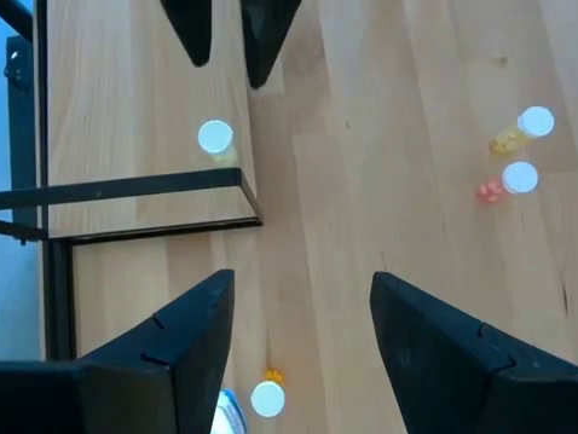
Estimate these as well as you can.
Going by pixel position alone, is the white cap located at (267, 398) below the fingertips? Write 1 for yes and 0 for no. 1
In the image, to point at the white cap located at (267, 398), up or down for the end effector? down
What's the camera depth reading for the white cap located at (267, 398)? roughly 32.5 centimeters
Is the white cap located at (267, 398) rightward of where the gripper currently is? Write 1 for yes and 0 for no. 0
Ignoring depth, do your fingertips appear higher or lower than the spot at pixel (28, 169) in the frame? lower
